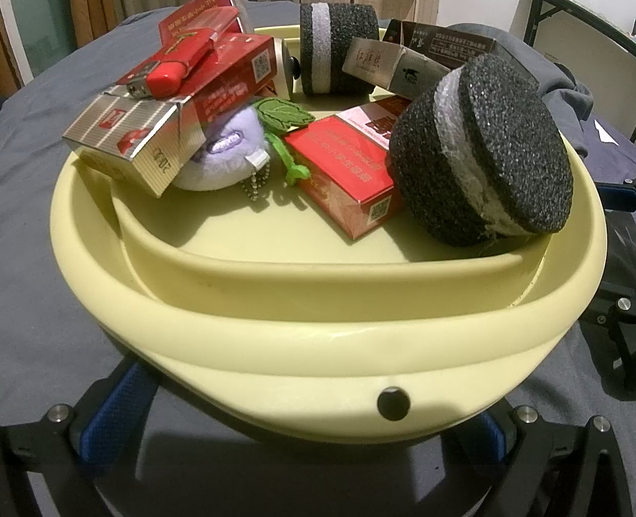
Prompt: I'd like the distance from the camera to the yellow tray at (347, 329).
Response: 0.061 meters

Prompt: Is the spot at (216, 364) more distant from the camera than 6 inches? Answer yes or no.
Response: no

